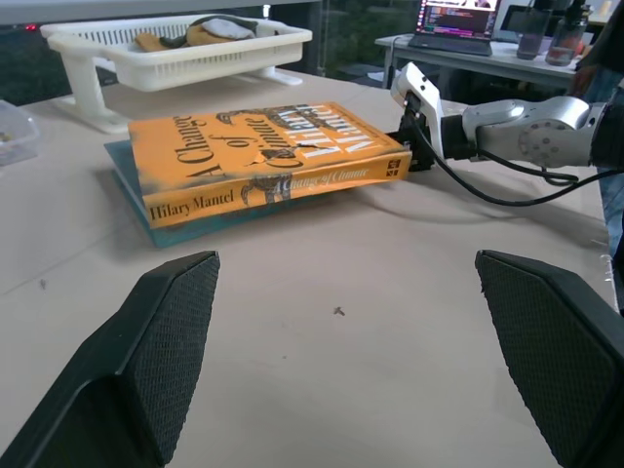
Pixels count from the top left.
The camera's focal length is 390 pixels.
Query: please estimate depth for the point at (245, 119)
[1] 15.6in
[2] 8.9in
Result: [1] 15.6in
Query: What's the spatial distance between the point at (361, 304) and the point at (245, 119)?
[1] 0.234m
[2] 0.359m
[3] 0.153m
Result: [1] 0.234m
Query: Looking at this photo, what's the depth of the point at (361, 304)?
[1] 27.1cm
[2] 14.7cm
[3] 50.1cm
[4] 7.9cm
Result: [1] 27.1cm
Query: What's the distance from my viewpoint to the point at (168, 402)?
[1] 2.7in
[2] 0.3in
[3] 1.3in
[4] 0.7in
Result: [1] 2.7in
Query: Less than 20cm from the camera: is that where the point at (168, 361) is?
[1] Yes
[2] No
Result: [1] Yes
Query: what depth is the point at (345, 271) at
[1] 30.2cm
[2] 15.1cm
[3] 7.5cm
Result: [1] 30.2cm
